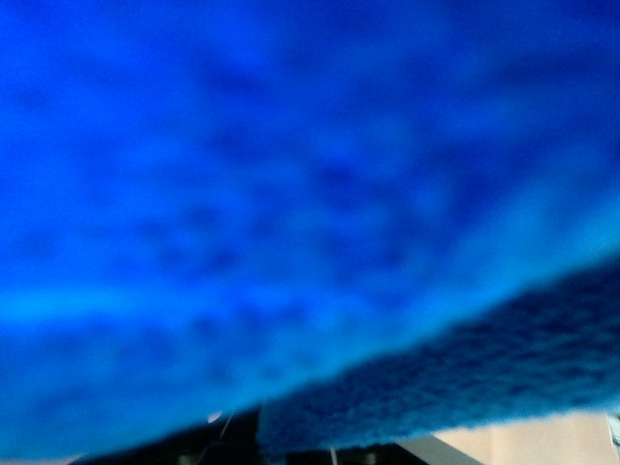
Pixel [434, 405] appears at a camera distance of 11 centimetres.
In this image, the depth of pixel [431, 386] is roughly 11 centimetres.
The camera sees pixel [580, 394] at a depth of 11 centimetres.
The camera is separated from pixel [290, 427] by 11 centimetres.
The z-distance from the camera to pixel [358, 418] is 11 centimetres.
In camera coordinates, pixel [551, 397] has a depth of 11 centimetres.
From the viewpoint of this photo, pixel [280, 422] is 11 centimetres away.
